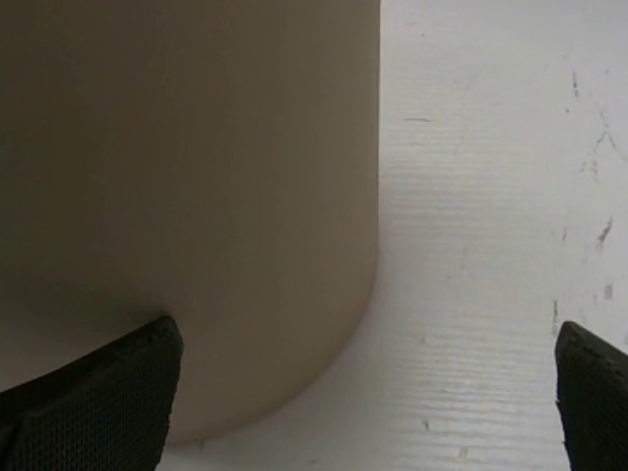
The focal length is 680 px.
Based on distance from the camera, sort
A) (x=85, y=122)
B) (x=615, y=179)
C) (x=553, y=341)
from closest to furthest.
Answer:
(x=85, y=122) < (x=553, y=341) < (x=615, y=179)

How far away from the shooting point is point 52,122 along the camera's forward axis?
9.6cm

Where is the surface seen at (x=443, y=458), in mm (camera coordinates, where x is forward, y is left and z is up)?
(231, -45, -79)

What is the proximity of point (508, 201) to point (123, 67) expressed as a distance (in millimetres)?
213

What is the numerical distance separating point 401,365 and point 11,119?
0.605 ft

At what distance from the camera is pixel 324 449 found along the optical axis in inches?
9.41

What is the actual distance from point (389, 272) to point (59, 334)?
0.152 metres

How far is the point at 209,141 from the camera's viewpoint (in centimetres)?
11.7

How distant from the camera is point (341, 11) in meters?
0.128

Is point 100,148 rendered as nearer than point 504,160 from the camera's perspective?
Yes

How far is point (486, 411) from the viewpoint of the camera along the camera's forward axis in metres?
0.237

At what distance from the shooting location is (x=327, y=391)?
249 mm

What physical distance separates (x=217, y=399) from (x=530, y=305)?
12.5 cm

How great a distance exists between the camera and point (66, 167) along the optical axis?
4.08 inches

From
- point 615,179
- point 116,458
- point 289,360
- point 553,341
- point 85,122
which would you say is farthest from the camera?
point 615,179

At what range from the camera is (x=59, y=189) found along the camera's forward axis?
107 mm

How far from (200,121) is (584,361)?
0.080 metres

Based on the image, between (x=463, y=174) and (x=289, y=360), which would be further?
(x=463, y=174)

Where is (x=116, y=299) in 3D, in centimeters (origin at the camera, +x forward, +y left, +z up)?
(13.8, 3.9, -1.3)

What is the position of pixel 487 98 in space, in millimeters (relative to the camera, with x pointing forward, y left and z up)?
(308, -81, 63)

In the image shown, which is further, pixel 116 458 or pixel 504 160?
pixel 504 160

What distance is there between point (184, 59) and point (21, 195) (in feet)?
0.103

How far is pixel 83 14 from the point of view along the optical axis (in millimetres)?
87
